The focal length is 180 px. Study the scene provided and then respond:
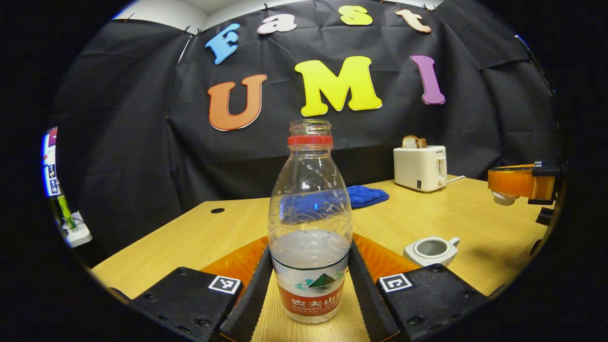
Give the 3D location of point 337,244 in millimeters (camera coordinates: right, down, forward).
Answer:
(21, 54, 101)

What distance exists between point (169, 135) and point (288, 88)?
621 millimetres

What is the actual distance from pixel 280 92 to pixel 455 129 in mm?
803

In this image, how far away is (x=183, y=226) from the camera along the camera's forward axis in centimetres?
39.7

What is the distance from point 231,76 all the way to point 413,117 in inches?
33.35

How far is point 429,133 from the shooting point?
0.603 m

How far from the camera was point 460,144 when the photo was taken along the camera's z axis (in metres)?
0.510

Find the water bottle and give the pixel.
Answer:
(309,226)

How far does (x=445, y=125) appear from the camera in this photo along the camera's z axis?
568 mm

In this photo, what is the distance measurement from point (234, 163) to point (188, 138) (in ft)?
0.914

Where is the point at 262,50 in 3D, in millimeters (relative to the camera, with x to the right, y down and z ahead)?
(-216, -665, 645)

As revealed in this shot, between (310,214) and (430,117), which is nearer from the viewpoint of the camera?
(310,214)

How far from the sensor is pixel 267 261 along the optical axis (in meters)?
0.108

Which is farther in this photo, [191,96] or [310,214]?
[191,96]

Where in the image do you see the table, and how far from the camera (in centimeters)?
(182, 243), 30.1 centimeters

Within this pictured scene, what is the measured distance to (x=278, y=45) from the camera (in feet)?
2.060

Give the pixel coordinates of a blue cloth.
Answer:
[366, 195]

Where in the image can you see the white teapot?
(432, 250)

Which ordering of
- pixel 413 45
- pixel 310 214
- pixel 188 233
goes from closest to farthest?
1. pixel 310 214
2. pixel 188 233
3. pixel 413 45

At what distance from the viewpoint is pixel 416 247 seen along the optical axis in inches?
5.09

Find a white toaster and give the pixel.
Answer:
(419,167)

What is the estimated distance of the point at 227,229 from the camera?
39.2cm
